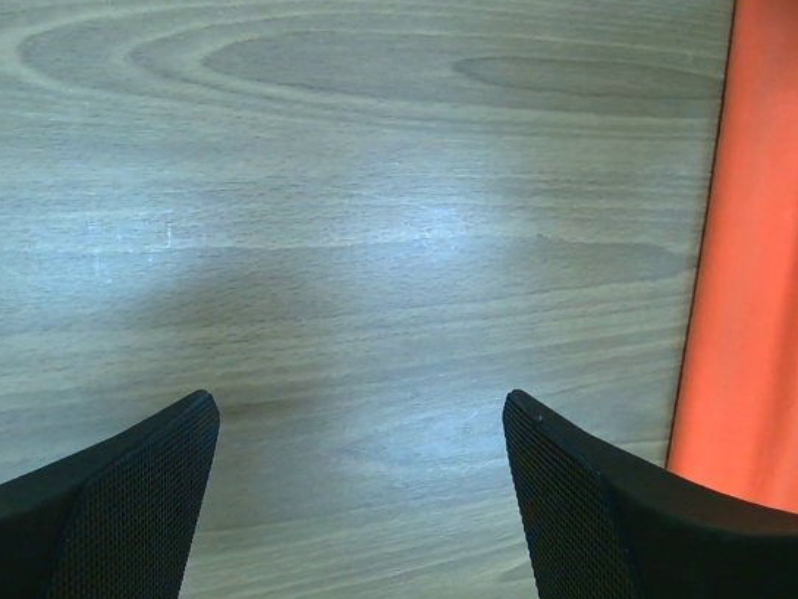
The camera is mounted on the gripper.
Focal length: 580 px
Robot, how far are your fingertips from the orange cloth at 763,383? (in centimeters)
24.0
